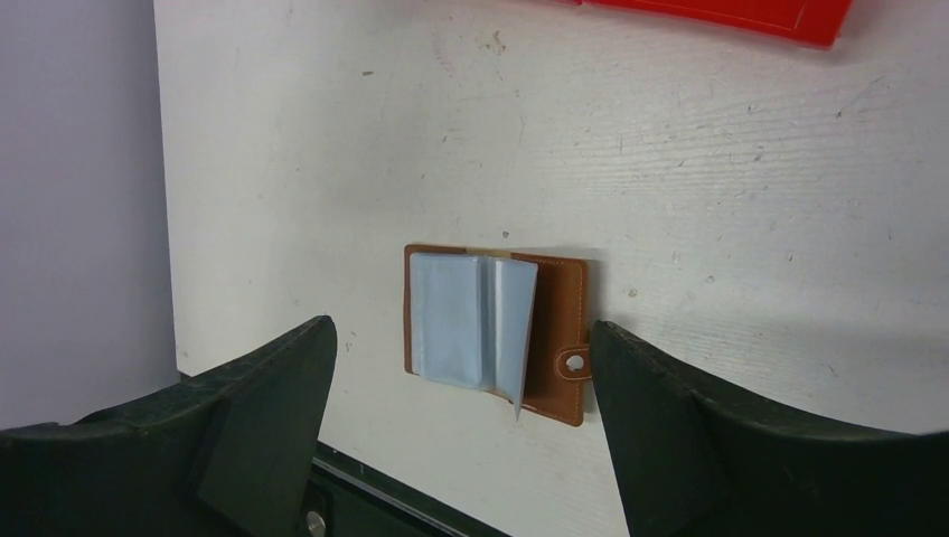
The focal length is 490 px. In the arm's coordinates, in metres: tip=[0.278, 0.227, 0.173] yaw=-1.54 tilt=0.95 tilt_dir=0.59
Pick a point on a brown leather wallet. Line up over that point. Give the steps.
Brown leather wallet: at (555, 380)
Going straight down, the gripper lands at: (636, 272)
Gap right in the picture ≈ -0.046 m
Gap up in the picture ≈ -0.073 m
Picture right, in the arm's axes = (cos(yaw), sin(yaw)) = (cos(-1.54), sin(-1.54)) = (0.031, -1.000)
Picture up, in the arm's axes = (-sin(yaw), cos(yaw)) = (1.000, 0.031)
Move = gap right × picture right + gap up × picture up = -0.046 × (0.031, -1.000) + (-0.073) × (1.000, 0.031) = (-0.074, 0.044) m
Goal = tip + move = (0.278, 0.227) + (-0.074, 0.044) = (0.204, 0.271) m
Length of the move = √((-0.074)² + 0.044²) = 0.086 m
Lined up already (within 0.02 m)? 0.086 ≥ 0.02, so no
